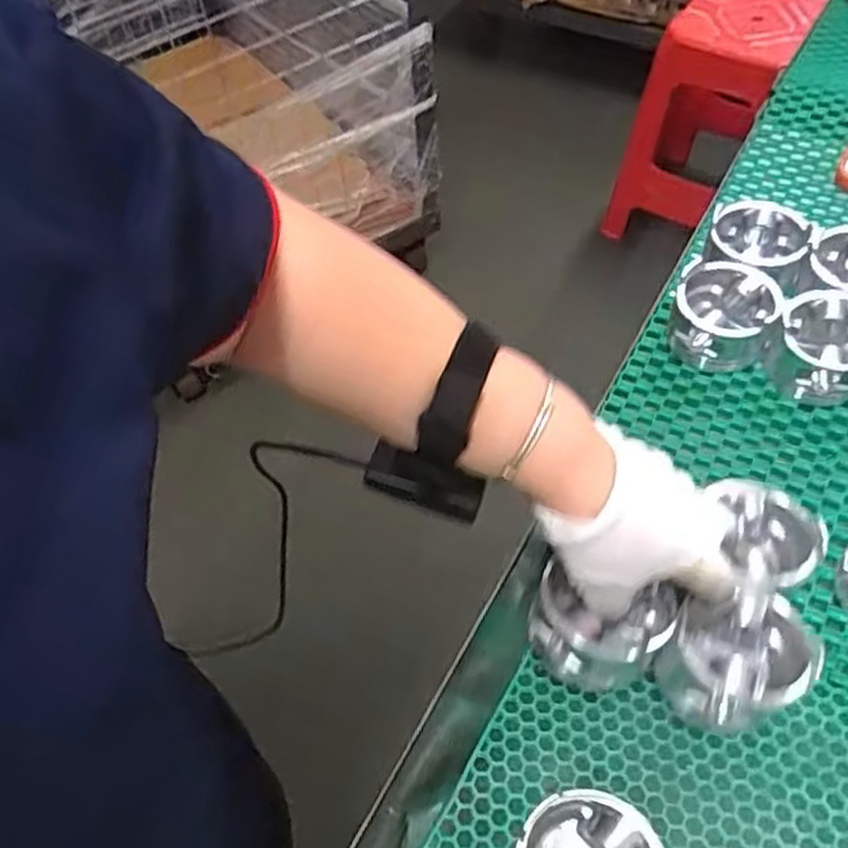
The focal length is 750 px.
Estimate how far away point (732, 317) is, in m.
0.584
